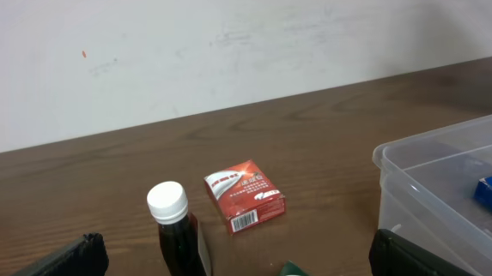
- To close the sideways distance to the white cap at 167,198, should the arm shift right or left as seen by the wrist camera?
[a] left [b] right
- [a] left
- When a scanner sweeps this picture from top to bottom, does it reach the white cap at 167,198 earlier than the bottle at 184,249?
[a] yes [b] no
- [a] yes
